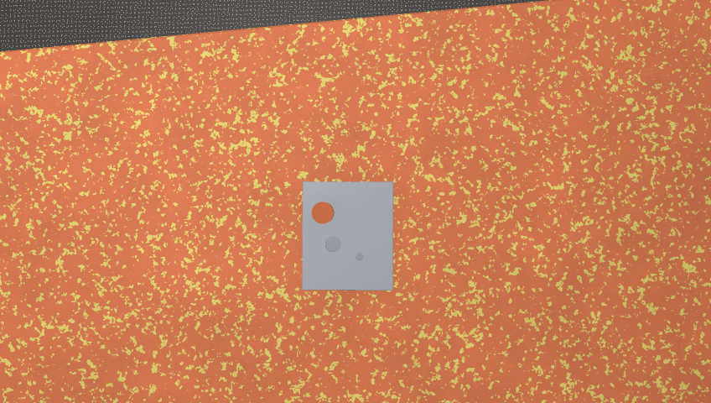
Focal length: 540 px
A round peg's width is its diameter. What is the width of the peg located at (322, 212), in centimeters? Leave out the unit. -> 1.9
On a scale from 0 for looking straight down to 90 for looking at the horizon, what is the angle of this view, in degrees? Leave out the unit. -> 1
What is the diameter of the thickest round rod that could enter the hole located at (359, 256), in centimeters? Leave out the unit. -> 0.7
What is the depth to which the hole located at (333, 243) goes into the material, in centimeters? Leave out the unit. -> 0.3
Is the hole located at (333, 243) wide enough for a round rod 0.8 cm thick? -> yes
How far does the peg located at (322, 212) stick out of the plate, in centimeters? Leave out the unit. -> 0.9
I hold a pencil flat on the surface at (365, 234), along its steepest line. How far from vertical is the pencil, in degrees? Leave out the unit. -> 90
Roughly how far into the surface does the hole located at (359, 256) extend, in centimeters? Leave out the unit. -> 0.3
